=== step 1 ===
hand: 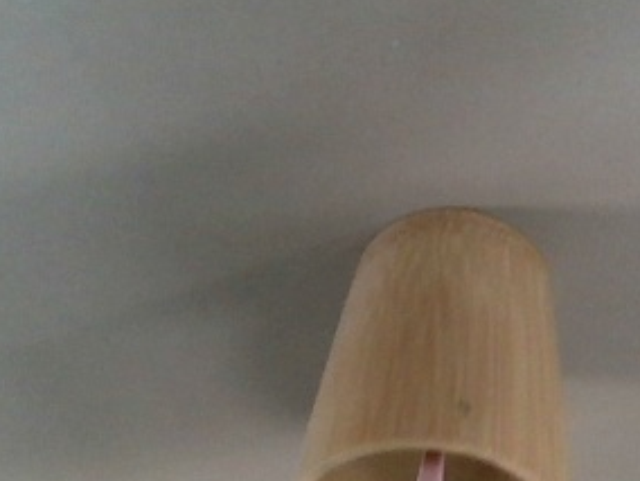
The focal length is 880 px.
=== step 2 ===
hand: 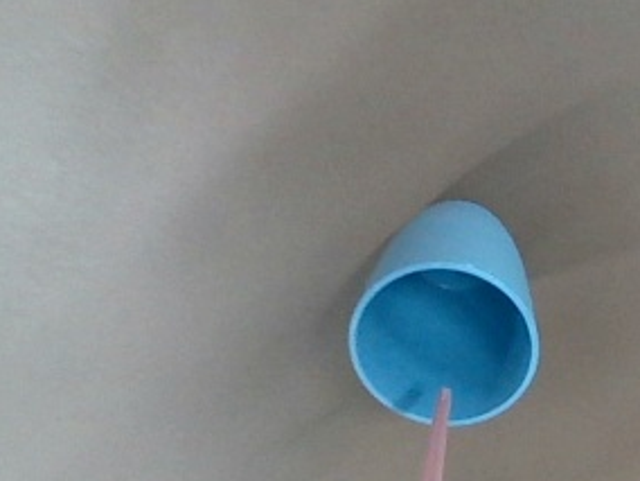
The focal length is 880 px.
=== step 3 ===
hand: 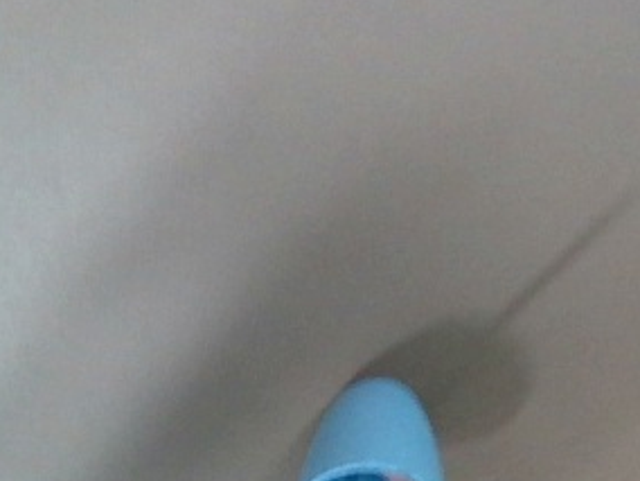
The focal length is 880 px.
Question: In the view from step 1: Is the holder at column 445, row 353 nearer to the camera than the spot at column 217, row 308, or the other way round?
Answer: holder at column 445, row 353

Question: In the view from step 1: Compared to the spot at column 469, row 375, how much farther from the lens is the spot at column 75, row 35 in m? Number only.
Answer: 0.071

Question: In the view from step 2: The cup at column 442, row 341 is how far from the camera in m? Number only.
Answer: 0.392

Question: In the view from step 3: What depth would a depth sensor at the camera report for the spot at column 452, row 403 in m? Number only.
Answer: 0.493

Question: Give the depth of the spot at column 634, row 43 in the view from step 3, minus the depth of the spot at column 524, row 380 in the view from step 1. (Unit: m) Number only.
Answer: 0.154

